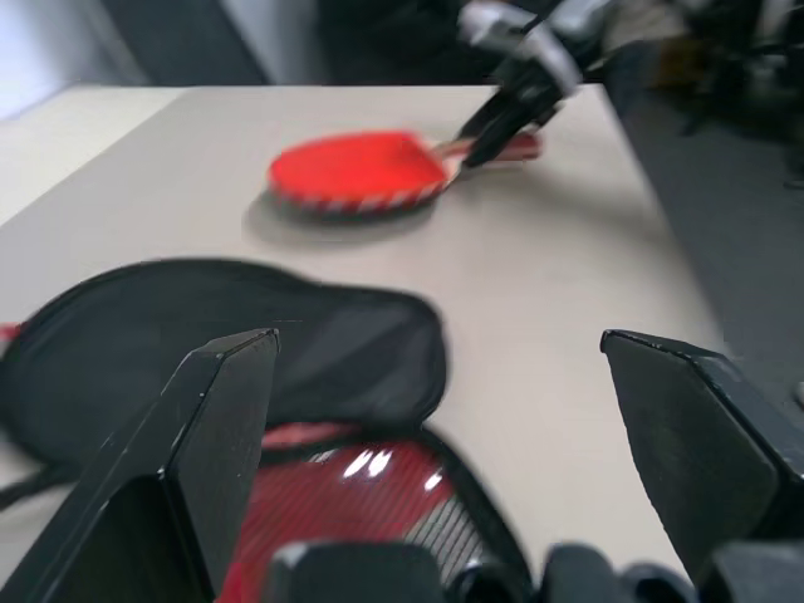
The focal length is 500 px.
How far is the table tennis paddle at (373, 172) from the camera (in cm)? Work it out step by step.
Actual span: about 16.8 cm
Opposite edges: (268, 172), (459, 172)
Apparent span = 459 - 268 = 191 px
Distance from the camera = focal length * actual span / apparent span = 500 * 16.8 / 191 = 44.0 cm
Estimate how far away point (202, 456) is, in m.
0.065
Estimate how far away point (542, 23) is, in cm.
39.0
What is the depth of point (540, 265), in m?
0.362
